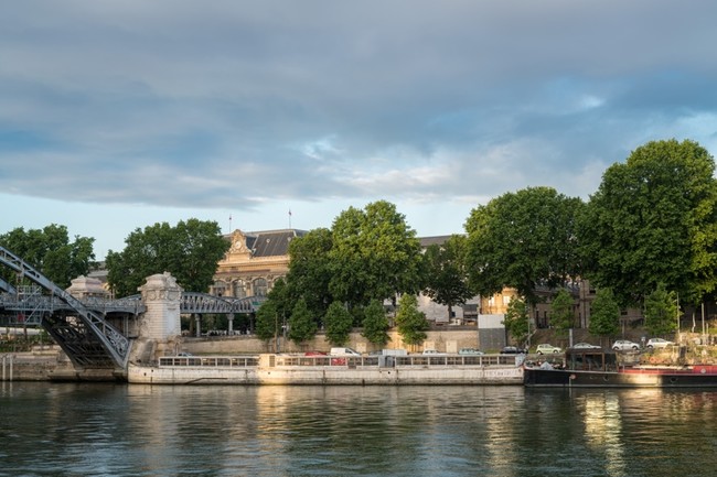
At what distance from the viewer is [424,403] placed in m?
67.6

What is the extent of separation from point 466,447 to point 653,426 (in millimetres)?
12342

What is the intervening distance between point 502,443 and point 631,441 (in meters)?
6.44

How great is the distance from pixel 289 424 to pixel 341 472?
631 inches

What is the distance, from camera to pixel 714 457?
43219 millimetres

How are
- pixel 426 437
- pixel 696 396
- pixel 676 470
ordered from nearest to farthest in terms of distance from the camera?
pixel 676 470 → pixel 426 437 → pixel 696 396

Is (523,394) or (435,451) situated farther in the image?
(523,394)

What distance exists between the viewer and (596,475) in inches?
1559

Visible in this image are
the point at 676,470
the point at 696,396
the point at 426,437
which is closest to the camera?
the point at 676,470

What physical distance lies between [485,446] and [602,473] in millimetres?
8175

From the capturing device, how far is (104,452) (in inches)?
1877

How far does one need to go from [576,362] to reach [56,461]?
4697cm

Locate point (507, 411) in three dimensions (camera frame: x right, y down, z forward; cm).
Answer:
(963, 1116, 6197)

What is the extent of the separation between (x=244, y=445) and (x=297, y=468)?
748cm

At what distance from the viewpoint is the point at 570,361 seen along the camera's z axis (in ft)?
261

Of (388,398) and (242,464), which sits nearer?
(242,464)

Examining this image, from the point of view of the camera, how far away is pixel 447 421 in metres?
57.0

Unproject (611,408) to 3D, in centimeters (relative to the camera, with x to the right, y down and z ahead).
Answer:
(1650, 1107, 6269)

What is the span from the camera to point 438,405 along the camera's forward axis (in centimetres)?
6588

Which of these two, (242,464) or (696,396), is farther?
(696,396)

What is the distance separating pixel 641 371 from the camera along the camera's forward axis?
76.6 meters

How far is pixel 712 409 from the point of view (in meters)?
60.9

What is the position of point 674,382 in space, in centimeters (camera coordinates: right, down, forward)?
(2473, 1131, 7525)
